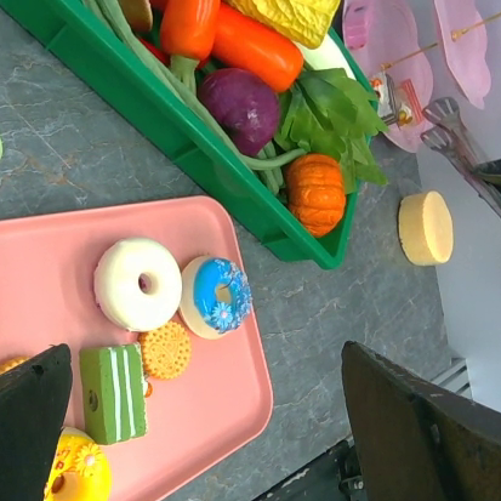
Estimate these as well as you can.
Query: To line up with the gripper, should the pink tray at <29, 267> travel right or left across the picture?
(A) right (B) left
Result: A
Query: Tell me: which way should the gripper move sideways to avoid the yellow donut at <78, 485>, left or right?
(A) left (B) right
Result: B
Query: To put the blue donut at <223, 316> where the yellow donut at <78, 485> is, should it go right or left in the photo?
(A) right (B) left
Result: B
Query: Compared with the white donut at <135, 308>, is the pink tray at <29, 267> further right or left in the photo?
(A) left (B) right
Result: A
